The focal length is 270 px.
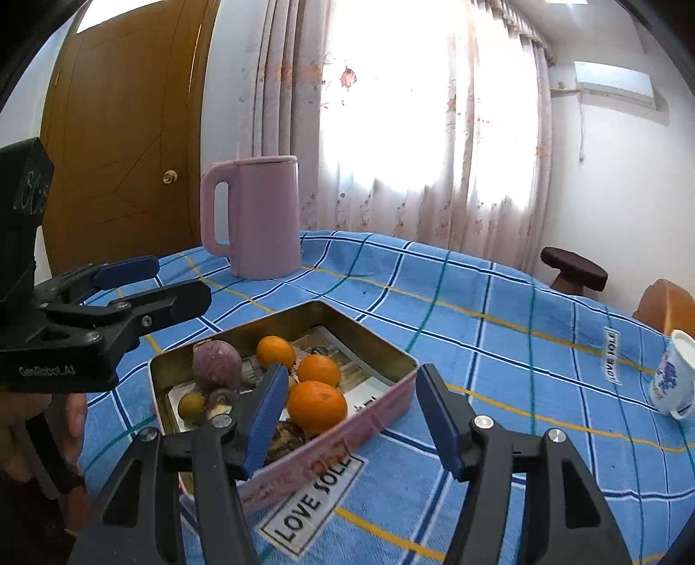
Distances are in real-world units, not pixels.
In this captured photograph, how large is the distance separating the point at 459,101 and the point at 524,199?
1.021 m

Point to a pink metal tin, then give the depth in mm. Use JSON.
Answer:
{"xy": [382, 406], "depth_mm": 181}

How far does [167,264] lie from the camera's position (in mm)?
426

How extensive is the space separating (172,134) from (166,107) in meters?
0.129

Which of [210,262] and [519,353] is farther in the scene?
[210,262]

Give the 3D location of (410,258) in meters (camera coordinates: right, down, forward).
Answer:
(0.101, -0.070, 0.440)

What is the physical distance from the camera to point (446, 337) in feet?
1.049

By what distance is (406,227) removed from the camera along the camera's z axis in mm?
1311

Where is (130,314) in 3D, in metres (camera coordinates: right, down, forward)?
(-0.087, 0.006, 0.079)

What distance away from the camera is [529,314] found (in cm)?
32.9

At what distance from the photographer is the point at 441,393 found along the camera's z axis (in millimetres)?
93

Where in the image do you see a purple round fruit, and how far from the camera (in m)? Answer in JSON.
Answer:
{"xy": [216, 364], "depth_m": 0.196}

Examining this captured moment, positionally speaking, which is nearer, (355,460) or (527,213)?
(355,460)

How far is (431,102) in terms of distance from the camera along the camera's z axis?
1052 mm

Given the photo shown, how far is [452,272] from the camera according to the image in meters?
0.403

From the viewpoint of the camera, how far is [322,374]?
221 mm

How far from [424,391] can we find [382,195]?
1246 mm

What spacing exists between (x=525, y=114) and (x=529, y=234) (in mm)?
1011

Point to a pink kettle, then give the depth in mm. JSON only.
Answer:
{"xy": [256, 217], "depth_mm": 409}

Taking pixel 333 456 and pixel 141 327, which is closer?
pixel 141 327
